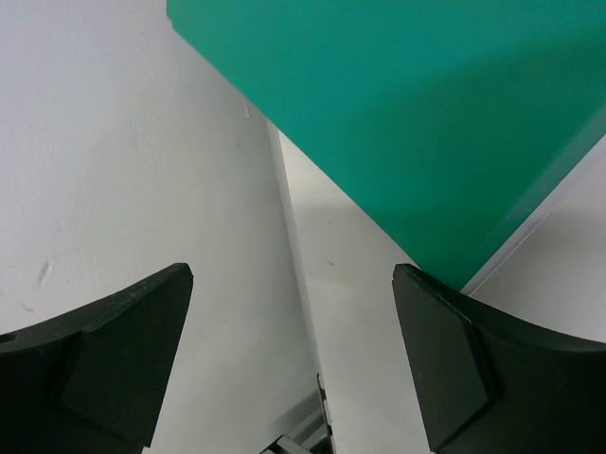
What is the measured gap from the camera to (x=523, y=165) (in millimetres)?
112

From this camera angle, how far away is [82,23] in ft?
0.738

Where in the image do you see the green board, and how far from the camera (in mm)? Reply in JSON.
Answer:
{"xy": [407, 123], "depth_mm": 132}

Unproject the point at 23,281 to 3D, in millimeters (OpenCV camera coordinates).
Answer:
(-162, 28, 209)

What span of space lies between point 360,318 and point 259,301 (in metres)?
0.157

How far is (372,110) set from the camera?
13.9 cm

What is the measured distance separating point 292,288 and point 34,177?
0.719 feet

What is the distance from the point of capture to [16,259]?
0.207 meters

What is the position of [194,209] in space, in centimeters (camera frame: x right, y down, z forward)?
(-8.4, -1.7, 28.1)

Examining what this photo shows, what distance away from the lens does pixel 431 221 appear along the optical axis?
13.7 cm

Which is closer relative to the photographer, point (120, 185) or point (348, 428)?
point (348, 428)

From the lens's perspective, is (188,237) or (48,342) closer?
(48,342)

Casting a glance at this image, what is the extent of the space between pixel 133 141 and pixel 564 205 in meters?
0.245

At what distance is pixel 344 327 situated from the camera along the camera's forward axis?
19.7cm

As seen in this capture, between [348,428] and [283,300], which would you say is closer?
[348,428]

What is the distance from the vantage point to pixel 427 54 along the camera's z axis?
0.120m

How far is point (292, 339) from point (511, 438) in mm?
296

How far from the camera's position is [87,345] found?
3.16 inches
